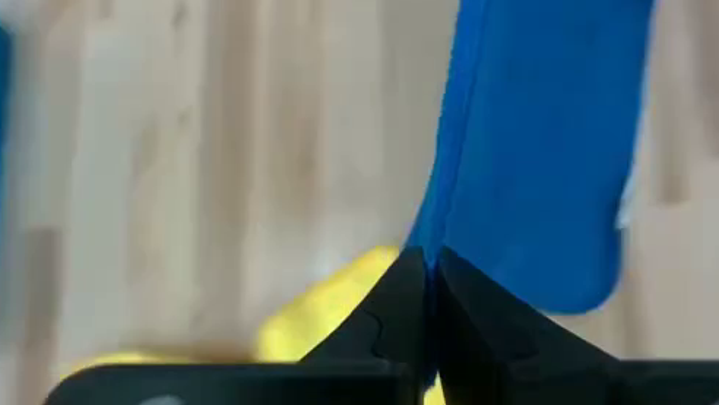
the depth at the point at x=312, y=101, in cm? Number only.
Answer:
30.7
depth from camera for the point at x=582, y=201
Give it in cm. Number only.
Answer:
27.1
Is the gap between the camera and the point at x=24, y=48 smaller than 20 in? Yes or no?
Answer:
Yes.
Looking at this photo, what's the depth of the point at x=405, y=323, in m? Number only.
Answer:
0.069
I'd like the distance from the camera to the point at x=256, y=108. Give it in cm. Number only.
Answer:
31.2
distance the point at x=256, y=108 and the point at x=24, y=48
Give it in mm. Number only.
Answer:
184
